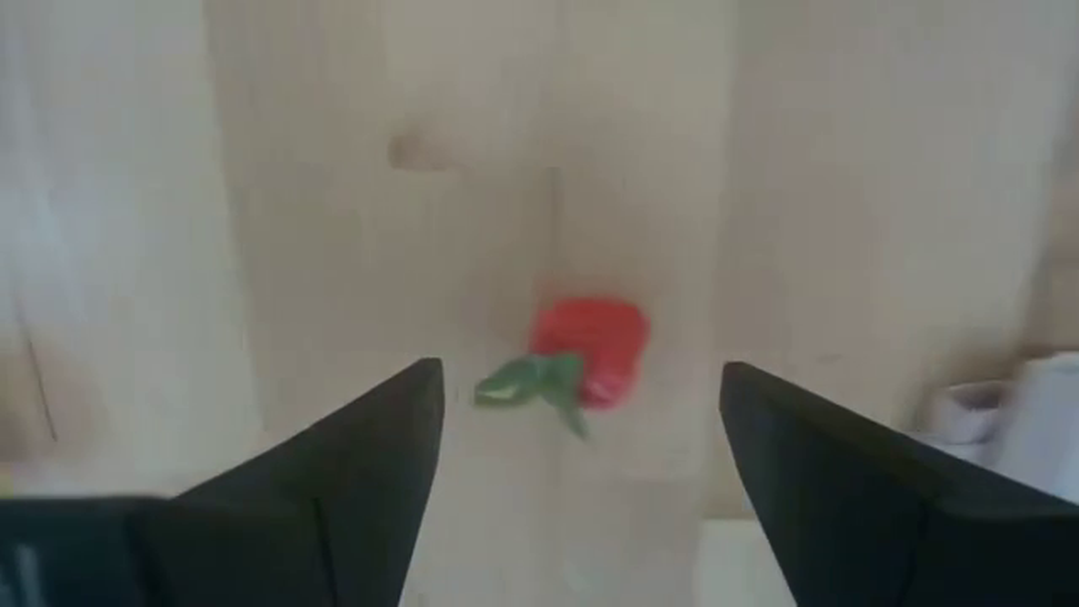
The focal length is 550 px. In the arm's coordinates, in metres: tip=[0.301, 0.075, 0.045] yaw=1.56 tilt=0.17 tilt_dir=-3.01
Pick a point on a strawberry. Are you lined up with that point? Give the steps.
Strawberry: pixel (589, 353)
Going straight down, the gripper lands at: (578, 331)
Error right in the image: about 0.003 m
Error up in the image: about -0.007 m
Image right, in the arm's axes = (cos(yaw), sin(yaw)) = (cos(1.56), sin(1.56)) = (0.011, 1.000)
Image up, in the arm's axes = (-sin(yaw), cos(yaw)) = (-1.000, 0.011)
Move = error right * image right + error up * image up = 0.003 * (0.011, 1.000) + (-0.007) * (-1.000, 0.011) = (0.007, 0.003) m
New position = tip + move = (0.301, 0.075) + (0.007, 0.003) = (0.308, 0.078) m
Distance to move = sqrt(0.007^2 + 0.003^2) = 0.008 m
Lined up (within 0.02 m)? 0.008 < 0.02, so yes
